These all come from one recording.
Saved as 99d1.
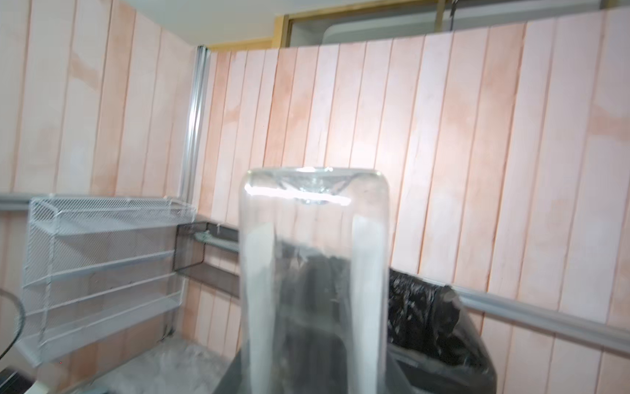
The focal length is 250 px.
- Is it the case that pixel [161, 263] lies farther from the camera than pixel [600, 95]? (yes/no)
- yes
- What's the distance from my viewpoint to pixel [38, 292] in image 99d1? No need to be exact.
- around 521 millimetres
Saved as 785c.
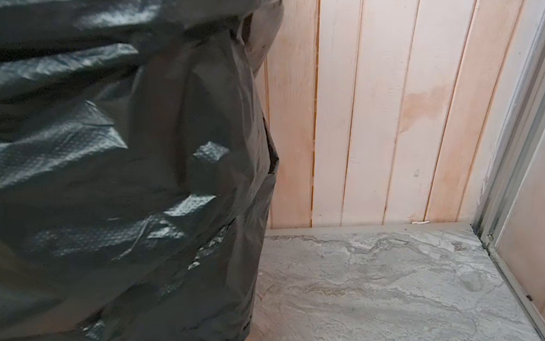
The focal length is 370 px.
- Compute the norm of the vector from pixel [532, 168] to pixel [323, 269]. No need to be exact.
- around 323 millimetres
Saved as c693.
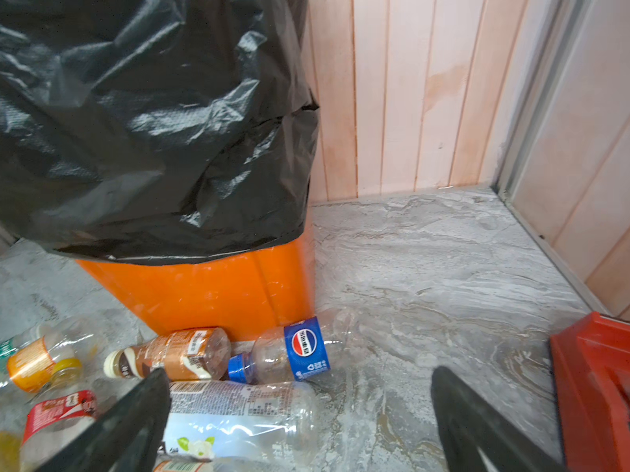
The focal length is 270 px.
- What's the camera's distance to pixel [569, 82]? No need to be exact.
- around 408 millimetres
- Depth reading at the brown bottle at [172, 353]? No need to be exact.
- around 292 millimetres
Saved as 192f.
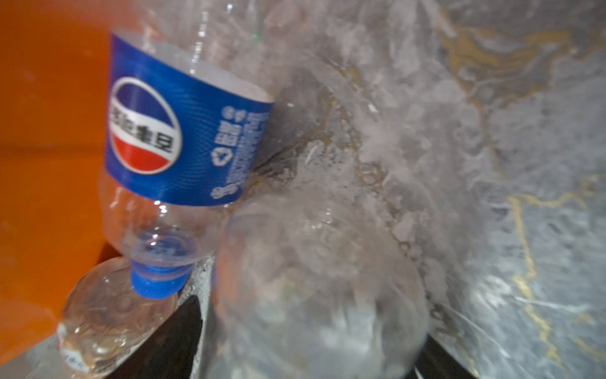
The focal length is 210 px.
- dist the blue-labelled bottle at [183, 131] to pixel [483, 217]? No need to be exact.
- around 105 millimetres
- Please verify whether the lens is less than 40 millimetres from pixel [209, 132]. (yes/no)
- no
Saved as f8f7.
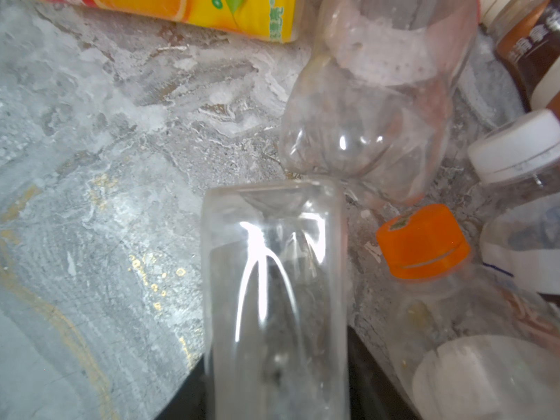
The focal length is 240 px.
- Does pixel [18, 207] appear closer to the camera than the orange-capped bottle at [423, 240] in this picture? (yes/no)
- no
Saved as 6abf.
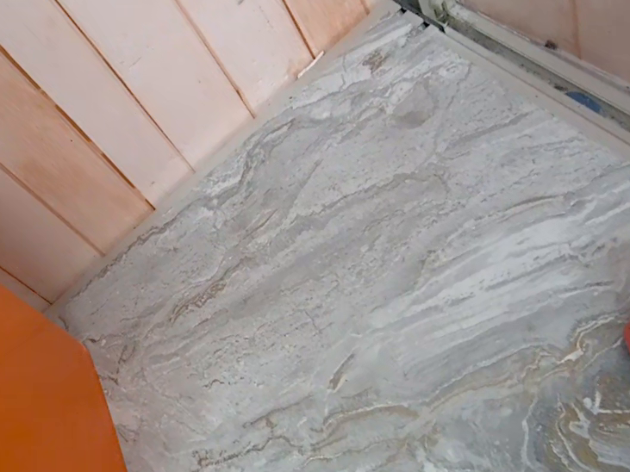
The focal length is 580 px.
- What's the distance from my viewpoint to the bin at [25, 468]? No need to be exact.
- around 263 millimetres
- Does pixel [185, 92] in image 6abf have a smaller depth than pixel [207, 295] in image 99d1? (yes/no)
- yes
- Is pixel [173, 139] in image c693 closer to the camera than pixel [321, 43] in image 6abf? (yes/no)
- yes
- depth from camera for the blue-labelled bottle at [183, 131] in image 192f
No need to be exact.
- around 64 millimetres
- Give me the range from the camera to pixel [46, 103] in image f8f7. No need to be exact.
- around 123 millimetres
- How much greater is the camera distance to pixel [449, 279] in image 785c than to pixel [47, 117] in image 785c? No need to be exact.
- around 354 millimetres
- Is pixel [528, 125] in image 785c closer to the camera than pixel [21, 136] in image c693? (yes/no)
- no
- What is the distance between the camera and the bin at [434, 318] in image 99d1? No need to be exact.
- around 458 millimetres
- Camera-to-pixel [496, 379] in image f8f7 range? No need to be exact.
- around 78 millimetres
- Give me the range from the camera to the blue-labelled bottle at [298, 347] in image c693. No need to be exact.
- around 285 millimetres
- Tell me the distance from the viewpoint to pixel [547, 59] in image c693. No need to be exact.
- around 407 millimetres
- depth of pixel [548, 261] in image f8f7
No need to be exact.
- around 86 millimetres
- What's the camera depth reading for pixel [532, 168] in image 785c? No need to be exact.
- around 507 millimetres
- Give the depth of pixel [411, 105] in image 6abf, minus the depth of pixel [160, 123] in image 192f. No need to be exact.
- 369 millimetres
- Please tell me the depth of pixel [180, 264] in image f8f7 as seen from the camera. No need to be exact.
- around 124 millimetres
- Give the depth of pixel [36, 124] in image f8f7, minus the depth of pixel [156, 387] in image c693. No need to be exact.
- 40 millimetres
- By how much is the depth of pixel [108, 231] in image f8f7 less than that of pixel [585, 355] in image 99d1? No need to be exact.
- 359 millimetres
